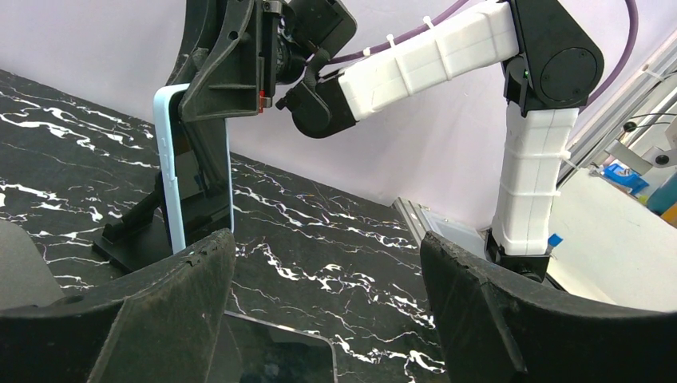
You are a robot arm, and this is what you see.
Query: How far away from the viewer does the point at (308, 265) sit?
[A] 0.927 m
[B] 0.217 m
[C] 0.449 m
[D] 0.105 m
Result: C
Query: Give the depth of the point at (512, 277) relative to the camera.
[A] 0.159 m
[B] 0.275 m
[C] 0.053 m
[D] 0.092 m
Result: D
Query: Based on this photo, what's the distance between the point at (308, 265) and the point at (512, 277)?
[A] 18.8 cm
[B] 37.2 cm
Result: B
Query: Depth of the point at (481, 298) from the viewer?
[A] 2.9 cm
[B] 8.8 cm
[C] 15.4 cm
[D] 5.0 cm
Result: B
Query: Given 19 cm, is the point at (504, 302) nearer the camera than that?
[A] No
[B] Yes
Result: B
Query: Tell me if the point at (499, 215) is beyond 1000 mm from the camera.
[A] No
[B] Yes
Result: A
